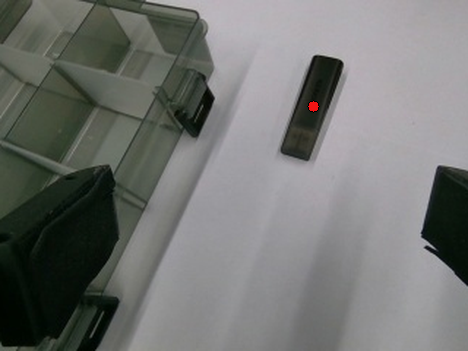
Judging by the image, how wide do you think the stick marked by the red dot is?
1.6 cm
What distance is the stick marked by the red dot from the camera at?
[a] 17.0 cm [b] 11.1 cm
a
